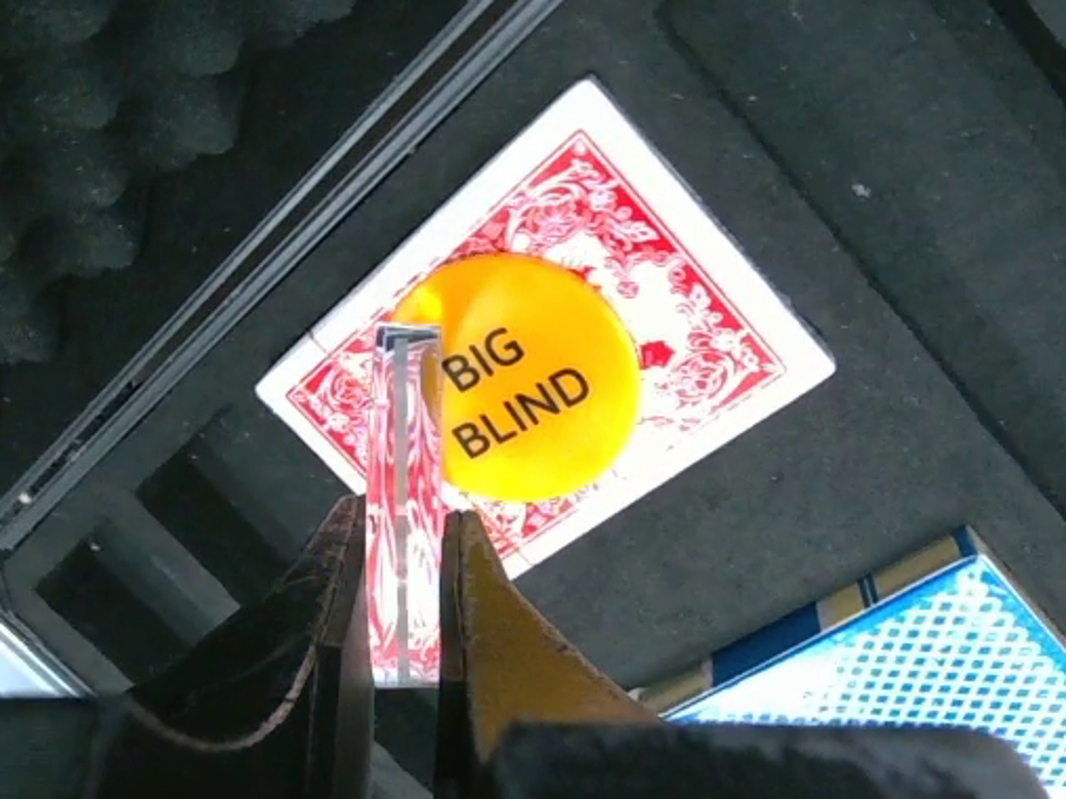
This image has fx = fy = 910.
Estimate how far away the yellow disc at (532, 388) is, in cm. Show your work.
Real span ≈ 4.8 cm
Edge pixels: (488, 255), (566, 492)
Apparent span = √((566 - 488)² + (492 - 255)²) = 250 px
Depth = focal length · real span / apparent span = 910 · 4.8 / 250 = 17.5 cm
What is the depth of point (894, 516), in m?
0.17
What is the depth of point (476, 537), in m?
0.12
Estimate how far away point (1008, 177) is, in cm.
15.8
